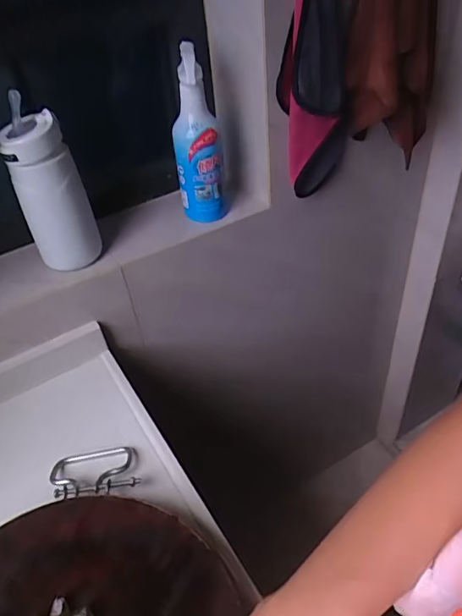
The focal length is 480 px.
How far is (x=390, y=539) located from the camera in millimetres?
295

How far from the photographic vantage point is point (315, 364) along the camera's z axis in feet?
3.690

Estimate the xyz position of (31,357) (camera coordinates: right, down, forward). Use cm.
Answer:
(-26.4, 6.6, 64.0)

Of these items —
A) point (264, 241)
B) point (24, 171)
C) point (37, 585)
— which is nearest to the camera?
point (37, 585)

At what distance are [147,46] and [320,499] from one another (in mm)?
1188

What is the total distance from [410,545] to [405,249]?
817mm

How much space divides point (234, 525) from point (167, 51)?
3.647ft

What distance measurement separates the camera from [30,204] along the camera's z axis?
0.587 metres

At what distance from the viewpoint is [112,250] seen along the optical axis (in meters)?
0.821

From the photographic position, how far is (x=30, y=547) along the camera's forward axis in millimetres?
447

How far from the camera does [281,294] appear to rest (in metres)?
0.902

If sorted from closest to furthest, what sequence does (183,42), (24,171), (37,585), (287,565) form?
(37,585), (24,171), (183,42), (287,565)

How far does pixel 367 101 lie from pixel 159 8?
0.303 m

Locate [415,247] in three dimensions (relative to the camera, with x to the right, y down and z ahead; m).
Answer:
(0.391, -0.129, 1.025)

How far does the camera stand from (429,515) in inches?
11.80

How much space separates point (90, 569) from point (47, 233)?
1.280ft

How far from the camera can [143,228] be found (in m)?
0.797

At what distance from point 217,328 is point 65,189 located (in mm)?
375

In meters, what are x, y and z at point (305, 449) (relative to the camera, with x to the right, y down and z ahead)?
(0.197, 0.373, 1.268)

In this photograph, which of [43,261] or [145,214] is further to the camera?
[145,214]

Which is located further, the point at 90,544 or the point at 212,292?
the point at 212,292

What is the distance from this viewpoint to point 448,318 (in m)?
1.290

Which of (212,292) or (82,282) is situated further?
(212,292)
